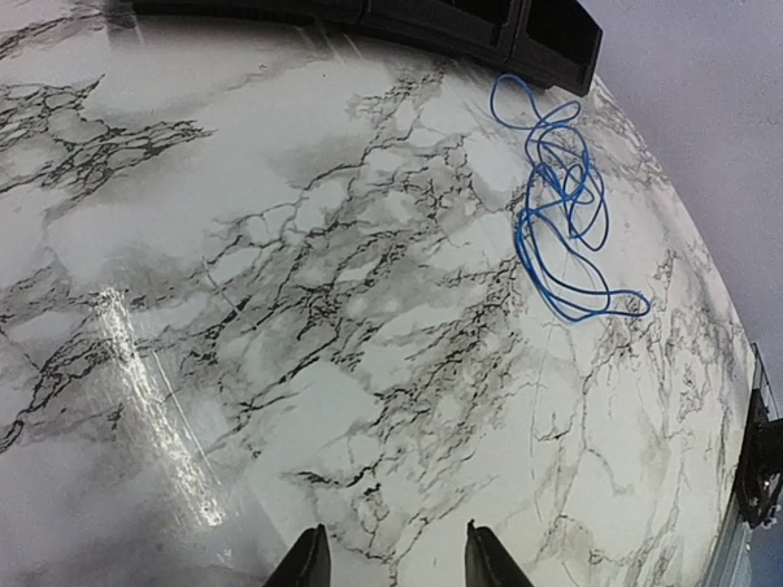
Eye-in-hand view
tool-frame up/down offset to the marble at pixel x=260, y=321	2.8 cm up
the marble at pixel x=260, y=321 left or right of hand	Left
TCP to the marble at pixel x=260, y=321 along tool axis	6.5 cm
